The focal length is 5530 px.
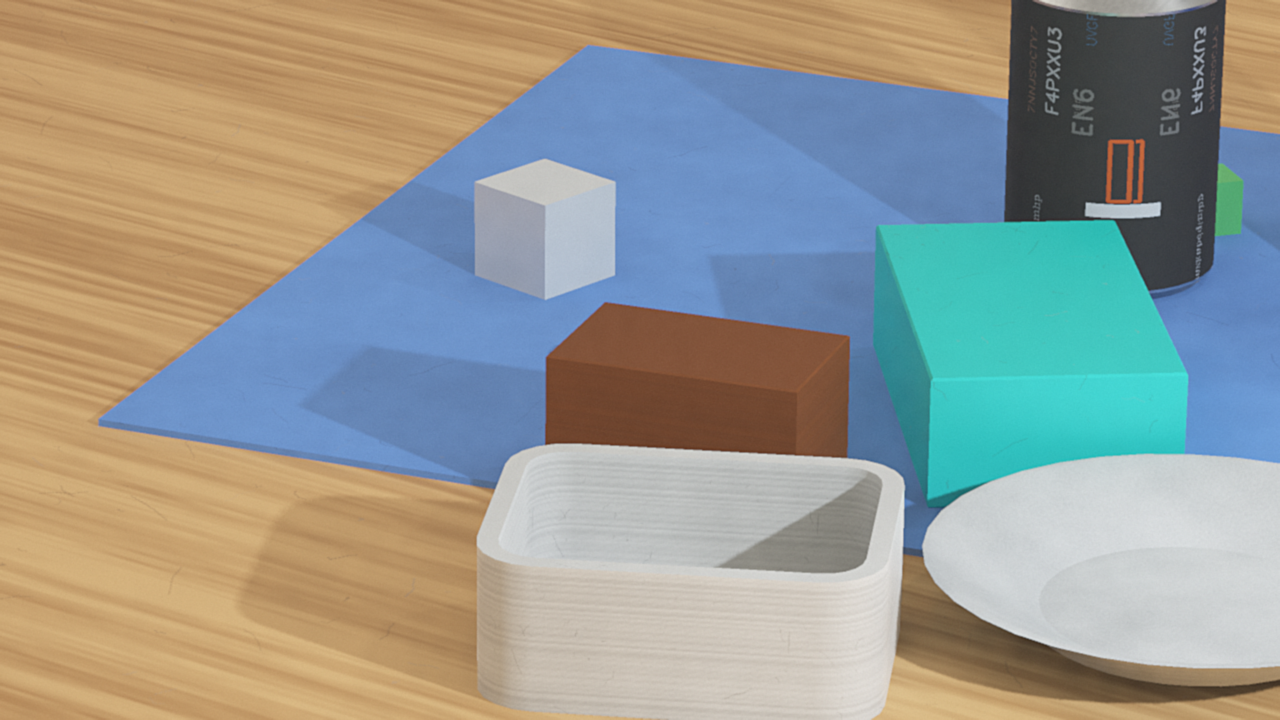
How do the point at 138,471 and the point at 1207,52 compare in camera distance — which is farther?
the point at 1207,52

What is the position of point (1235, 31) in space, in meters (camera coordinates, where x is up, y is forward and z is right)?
(0.132, 2.214, 0.238)

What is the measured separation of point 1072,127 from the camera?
6.220 ft

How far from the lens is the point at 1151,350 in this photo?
1753 mm

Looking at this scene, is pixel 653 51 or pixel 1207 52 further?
pixel 653 51

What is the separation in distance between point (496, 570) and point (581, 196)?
13.46 inches

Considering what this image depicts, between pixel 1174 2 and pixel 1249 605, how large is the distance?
0.291 m

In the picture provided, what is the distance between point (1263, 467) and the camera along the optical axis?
5.662 feet

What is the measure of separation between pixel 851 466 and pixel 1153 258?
0.923 ft

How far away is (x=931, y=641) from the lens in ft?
5.432

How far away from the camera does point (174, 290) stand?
6.331 ft

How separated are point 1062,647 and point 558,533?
0.172m

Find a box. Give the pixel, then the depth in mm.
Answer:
[1020, 350], 1752 mm

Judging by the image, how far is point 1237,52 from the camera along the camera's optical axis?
7.181 feet

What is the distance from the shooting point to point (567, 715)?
1.605 metres

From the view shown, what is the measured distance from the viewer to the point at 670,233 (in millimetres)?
1981

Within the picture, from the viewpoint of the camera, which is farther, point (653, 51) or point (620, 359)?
point (653, 51)

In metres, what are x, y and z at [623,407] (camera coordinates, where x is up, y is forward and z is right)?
(-0.015, 1.720, -0.005)
